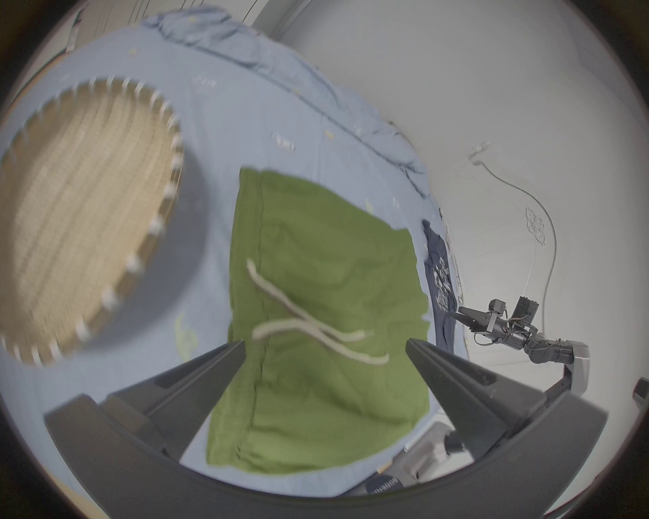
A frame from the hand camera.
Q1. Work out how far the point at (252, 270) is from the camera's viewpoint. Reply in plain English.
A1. From where the picture was taken, the point at (252, 270) is about 16.4 cm away.

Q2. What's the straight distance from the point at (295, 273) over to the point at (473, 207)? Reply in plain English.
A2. distance from the point at (295, 273) to the point at (473, 207) is roughly 124.6 cm

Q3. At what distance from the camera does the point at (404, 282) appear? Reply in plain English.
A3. The z-distance from the camera to the point at (404, 282) is 38.3 cm.

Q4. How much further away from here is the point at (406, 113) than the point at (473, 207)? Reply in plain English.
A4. From the viewpoint, the point at (406, 113) is farther than the point at (473, 207) by approximately 27.6 cm.

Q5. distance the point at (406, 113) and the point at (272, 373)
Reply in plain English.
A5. Between the point at (406, 113) and the point at (272, 373), the distance is 187.9 cm.

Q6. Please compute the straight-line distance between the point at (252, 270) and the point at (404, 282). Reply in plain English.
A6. Going straight from the point at (252, 270) to the point at (404, 282) covers 34.0 cm.

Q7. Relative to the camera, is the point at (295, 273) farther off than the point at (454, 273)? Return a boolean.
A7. False

